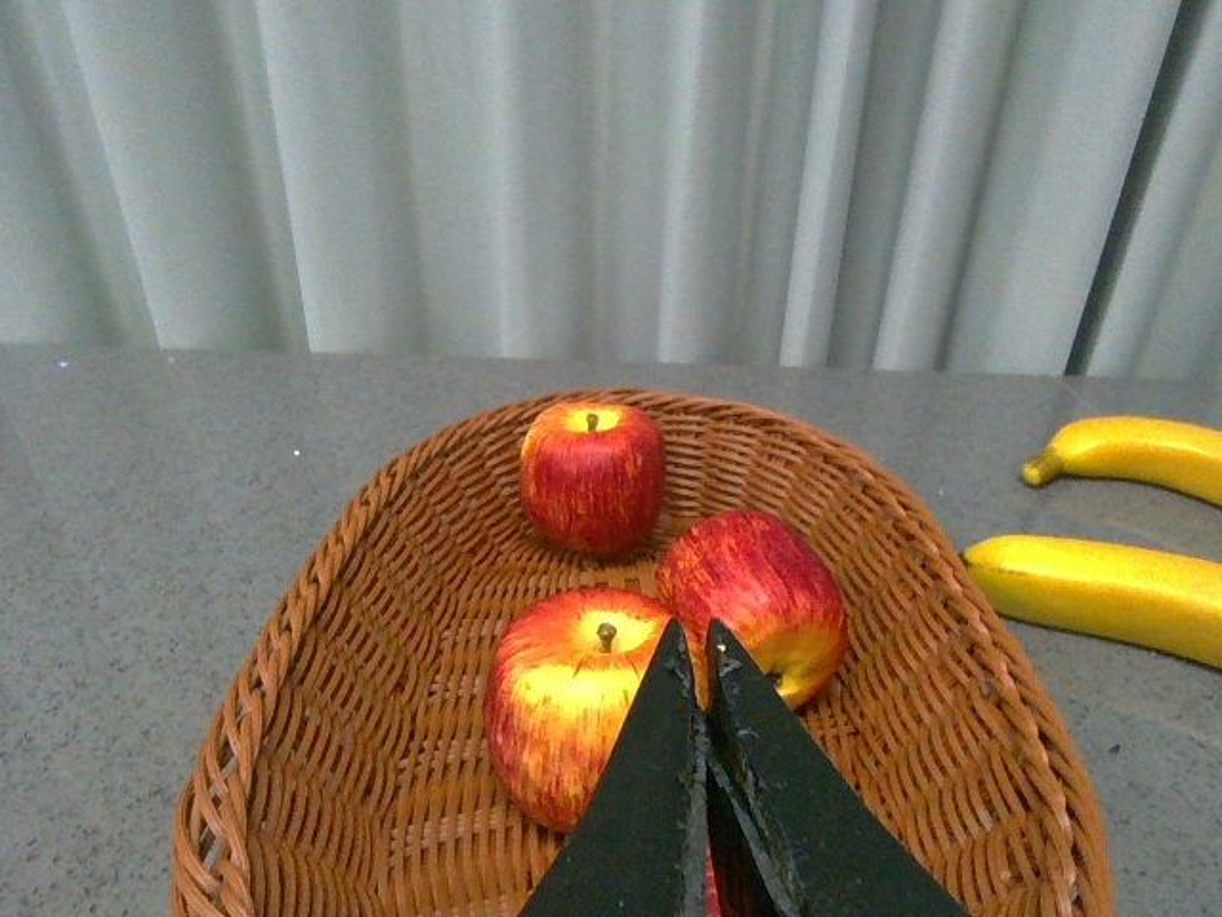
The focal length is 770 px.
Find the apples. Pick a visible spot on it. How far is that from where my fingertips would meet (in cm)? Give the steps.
Where the fingertips would meet: pixel (677, 630), depth ≈ 10.2 cm
Apples: pixel (562, 698), depth ≈ 21.3 cm
Ahead = object depth − fingertip depth = 21.3 − 10.2 = 11.1 cm
Right of the fingertips ≈ -2.2 cm
Down from the fingertips ≈ 4.3 cm
Total distance = √(ahead² + right² + down²) = √(11.1² + (-2.2)² + 4.3²) = 12.1 cm
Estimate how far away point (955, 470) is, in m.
0.487
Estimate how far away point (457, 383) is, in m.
0.602
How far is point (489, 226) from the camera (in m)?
0.605
